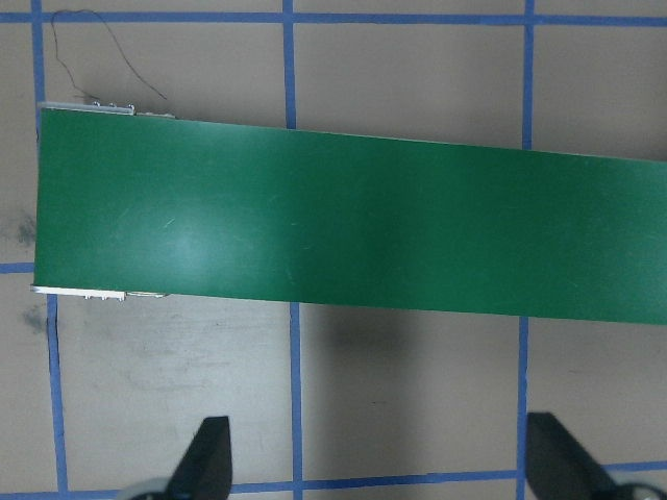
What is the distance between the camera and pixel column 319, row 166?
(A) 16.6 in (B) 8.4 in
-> (A) 16.6 in
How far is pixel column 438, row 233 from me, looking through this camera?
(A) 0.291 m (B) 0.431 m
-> (B) 0.431 m
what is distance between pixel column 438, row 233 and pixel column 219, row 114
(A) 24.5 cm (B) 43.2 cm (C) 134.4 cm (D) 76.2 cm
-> (A) 24.5 cm
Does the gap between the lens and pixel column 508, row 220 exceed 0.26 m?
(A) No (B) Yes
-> (B) Yes
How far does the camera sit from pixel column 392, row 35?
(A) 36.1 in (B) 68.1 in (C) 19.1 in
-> (C) 19.1 in
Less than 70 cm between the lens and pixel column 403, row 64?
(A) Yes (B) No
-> (A) Yes
